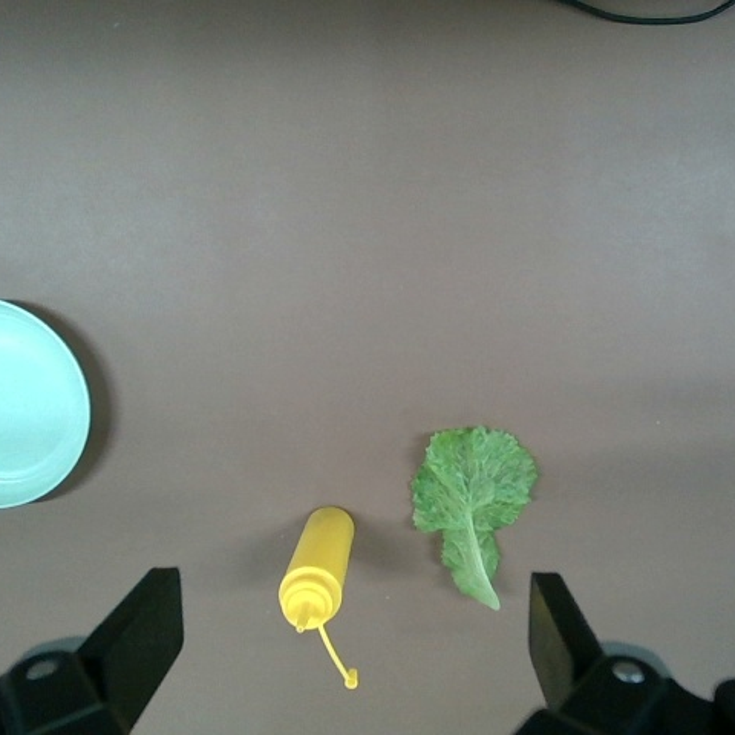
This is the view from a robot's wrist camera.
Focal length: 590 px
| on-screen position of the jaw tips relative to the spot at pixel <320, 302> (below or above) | below |
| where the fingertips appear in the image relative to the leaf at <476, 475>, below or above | below |
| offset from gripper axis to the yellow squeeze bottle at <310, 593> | 5cm left, 13cm down |
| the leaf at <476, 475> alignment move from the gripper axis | 9cm right, 8cm down |
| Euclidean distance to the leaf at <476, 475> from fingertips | 40cm |
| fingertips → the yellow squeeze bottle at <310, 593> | 29cm |
